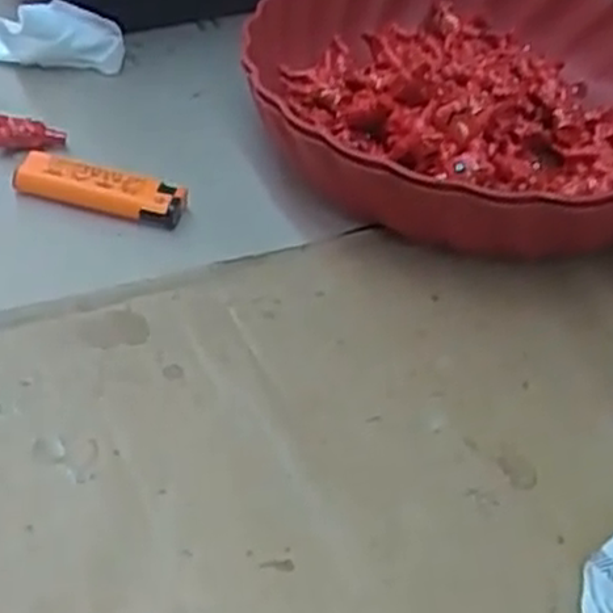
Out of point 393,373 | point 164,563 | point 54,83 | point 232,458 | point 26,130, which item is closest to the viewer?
point 164,563

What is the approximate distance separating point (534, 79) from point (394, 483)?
0.259 m

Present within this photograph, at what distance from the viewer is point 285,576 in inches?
12.56

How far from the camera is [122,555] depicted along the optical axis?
31.6 cm

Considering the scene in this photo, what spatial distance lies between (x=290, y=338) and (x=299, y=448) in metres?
0.062

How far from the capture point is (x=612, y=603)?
1.043ft

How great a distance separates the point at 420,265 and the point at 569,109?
134mm

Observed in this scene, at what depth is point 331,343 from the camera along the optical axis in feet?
1.325

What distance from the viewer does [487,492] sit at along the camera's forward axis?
35.6 centimetres

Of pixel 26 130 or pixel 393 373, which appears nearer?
pixel 393 373

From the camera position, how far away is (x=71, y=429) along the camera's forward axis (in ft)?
1.150

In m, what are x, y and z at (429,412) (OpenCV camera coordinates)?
(0.048, 0.042, 0.379)

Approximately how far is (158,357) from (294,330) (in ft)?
0.204

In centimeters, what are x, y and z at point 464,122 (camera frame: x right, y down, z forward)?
(7.2, -8.4, 45.2)

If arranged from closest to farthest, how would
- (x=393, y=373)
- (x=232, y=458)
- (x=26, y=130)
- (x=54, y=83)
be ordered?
(x=232, y=458) < (x=393, y=373) < (x=26, y=130) < (x=54, y=83)

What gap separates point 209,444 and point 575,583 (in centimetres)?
13.6

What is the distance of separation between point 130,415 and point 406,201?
150mm

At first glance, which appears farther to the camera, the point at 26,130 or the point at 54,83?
the point at 54,83

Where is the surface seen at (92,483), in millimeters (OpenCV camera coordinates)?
(-75, 63, 335)

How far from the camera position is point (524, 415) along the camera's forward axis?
1.265 ft

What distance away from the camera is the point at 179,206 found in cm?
45.3

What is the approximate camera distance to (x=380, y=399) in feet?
1.248

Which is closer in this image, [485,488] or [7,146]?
[485,488]
